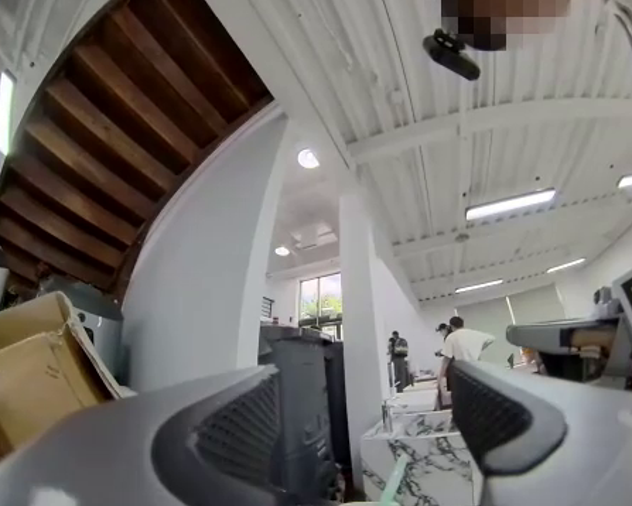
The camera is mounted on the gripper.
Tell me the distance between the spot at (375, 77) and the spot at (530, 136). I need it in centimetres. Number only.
156.4
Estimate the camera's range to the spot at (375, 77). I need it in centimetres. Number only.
119.7
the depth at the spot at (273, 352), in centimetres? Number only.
88.0
